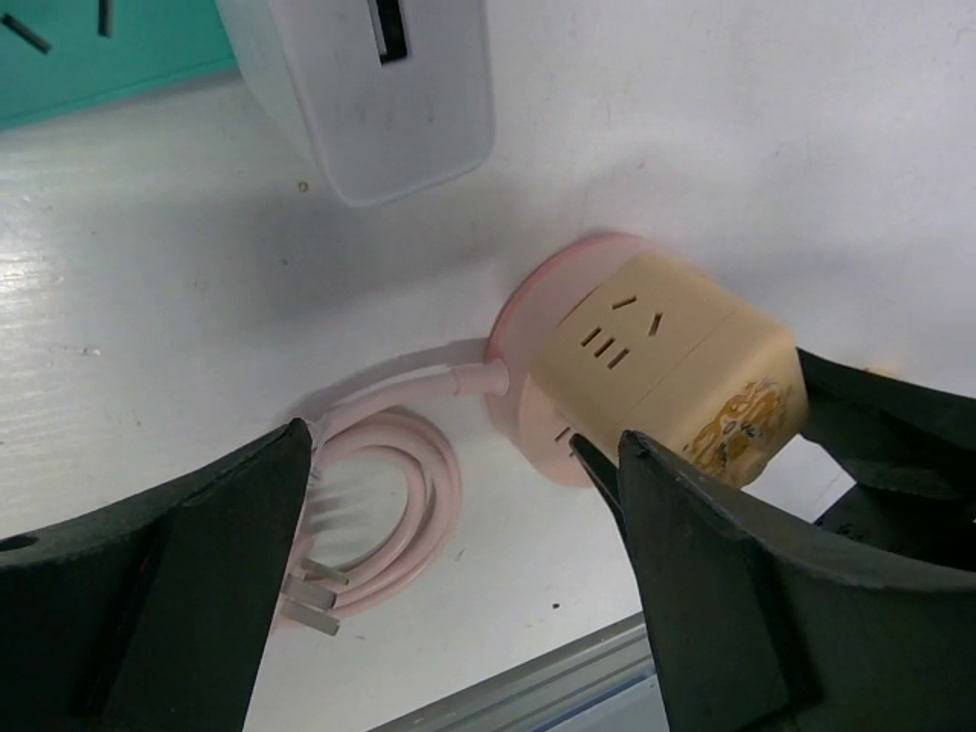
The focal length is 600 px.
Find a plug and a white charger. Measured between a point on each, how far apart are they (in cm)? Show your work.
Plug: pixel (645, 346), depth: about 16.4 cm
White charger: pixel (374, 87), depth: about 8.7 cm
Gap in the image plane: about 7.0 cm
Depth gap = 16.4 - 8.7 = 7.7 cm
Distance = sqrt(gap in the image plane^2 + depth gap^2) = sqrt(7.0^2 + 7.7^2) = 10.4 cm
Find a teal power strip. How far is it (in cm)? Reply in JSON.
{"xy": [72, 54], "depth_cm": 11.0}
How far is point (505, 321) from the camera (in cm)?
21.7
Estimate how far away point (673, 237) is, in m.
0.245
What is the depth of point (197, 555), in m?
0.092
